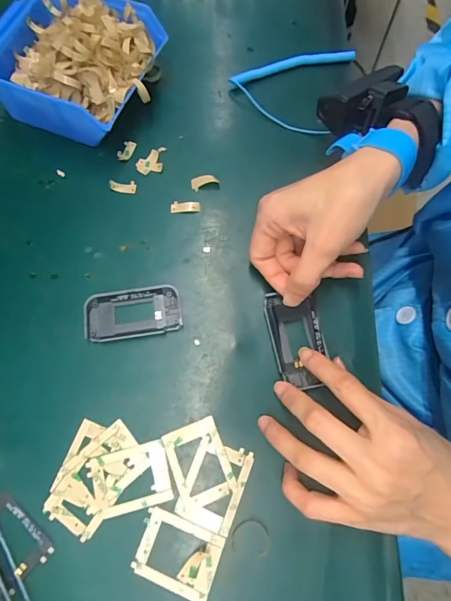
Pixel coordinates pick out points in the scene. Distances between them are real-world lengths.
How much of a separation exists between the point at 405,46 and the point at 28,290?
166.9cm

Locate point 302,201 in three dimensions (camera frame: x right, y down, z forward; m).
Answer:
(0.053, -0.070, 0.280)

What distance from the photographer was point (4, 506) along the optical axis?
28.1cm

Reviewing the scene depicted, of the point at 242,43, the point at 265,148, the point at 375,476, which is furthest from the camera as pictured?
the point at 242,43

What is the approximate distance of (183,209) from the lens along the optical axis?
34.7 cm

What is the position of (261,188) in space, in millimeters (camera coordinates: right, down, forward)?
(32, -101, 352)

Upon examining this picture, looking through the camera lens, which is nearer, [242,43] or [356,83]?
[356,83]

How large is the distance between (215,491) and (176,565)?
5.1cm

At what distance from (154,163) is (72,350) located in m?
0.181

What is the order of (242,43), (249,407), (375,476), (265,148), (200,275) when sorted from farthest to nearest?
(242,43), (265,148), (200,275), (249,407), (375,476)

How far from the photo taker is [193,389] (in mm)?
306

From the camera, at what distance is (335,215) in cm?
27.2

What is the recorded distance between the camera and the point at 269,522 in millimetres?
281

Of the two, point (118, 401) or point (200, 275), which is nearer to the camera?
point (118, 401)

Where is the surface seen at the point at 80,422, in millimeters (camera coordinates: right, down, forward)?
(-108, 90, 297)

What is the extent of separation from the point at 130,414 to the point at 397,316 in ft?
0.933

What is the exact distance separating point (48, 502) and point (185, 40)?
0.450 meters

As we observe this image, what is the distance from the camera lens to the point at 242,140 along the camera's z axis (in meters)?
0.370

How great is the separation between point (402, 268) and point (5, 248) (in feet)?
1.335

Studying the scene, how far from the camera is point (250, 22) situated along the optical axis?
424 millimetres

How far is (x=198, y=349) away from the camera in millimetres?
315

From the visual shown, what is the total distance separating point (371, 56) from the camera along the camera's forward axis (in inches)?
52.33

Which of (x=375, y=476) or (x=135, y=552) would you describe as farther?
(x=135, y=552)
